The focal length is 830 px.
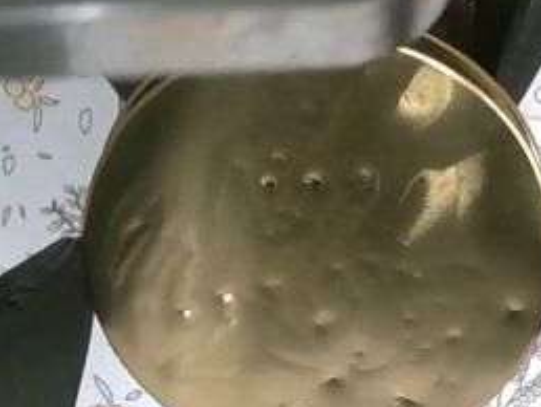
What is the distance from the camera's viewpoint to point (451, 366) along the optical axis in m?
0.146

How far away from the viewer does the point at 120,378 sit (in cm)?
23.4

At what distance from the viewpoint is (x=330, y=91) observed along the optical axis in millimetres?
130

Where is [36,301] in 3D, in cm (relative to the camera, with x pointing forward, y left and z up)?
(11.9, 3.3, -1.4)

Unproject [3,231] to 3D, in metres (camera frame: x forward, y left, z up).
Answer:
(0.220, 0.069, -0.007)

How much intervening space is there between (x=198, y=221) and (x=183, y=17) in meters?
0.102

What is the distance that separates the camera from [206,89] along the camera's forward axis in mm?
131

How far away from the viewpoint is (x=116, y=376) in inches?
9.20

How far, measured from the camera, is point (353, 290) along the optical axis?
0.466 feet

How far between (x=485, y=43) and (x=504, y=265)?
0.055 metres

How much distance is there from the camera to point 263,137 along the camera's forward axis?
13.3 cm

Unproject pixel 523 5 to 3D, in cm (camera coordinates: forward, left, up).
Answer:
(13.9, -4.4, 3.4)

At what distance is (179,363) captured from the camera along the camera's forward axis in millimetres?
151

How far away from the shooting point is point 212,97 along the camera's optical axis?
0.432 ft

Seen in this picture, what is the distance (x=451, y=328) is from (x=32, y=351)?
6.9 centimetres

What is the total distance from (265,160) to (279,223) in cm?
1.1

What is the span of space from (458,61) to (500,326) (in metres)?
0.046

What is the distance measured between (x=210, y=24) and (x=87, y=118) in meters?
0.174
